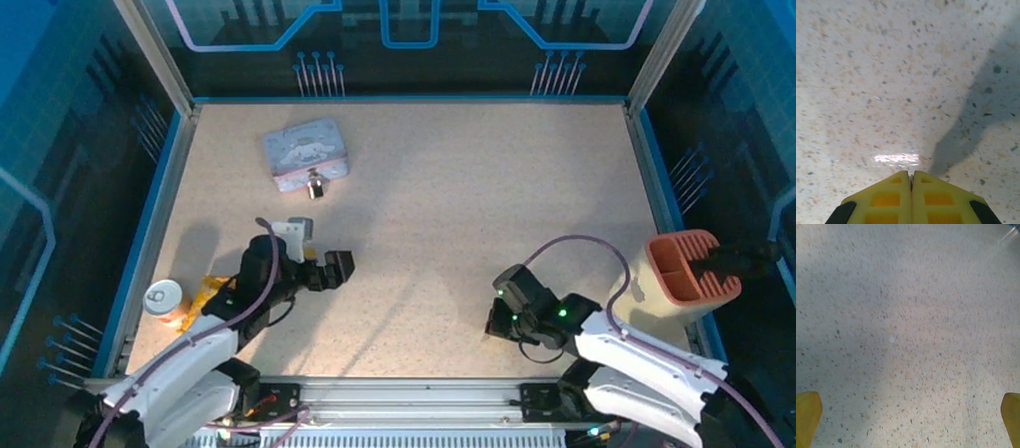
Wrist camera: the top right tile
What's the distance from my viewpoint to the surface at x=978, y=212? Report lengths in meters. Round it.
0.06
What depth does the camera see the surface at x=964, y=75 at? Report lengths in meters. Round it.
0.09
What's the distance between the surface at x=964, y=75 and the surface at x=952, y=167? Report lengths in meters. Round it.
0.05
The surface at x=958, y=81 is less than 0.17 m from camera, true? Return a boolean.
true
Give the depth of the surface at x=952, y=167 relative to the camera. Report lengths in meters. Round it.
0.10
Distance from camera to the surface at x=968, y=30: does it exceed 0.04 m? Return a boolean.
true
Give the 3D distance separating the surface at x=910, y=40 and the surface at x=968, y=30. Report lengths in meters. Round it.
0.03
